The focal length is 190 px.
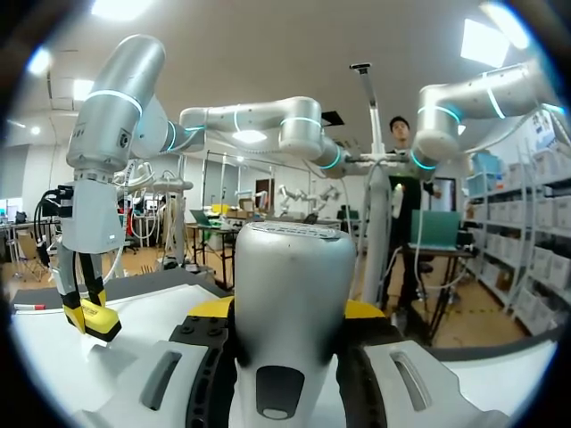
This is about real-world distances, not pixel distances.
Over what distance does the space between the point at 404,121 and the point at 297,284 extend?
169.9 cm

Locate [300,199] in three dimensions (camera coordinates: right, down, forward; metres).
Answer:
(0.206, -0.446, 3.906)

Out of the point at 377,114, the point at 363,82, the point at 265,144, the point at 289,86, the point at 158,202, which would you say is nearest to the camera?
the point at 363,82

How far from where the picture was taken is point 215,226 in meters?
2.20

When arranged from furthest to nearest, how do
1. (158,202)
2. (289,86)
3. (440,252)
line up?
(158,202), (289,86), (440,252)

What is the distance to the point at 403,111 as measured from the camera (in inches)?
87.59

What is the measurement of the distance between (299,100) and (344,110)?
2.76 m

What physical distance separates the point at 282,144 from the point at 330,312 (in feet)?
1.69

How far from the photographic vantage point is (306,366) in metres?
0.07

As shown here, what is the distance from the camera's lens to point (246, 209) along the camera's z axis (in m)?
4.17

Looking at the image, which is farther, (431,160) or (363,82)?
(363,82)

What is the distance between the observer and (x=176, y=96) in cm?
202.2

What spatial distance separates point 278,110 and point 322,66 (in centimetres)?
191.5

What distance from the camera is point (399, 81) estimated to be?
5.111 ft

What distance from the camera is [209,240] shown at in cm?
369.9

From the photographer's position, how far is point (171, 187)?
1.56 metres

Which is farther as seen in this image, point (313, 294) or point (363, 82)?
point (363, 82)

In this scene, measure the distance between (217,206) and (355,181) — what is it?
134.51 inches

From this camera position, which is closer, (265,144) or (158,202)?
(158,202)

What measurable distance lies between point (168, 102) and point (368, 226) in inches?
129.11

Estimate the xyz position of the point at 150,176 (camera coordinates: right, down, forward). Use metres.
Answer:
(-0.967, -0.309, 1.018)

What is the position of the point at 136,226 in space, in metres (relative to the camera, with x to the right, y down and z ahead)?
(-3.658, 0.146, 3.420)

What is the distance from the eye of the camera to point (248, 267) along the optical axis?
2.61 inches
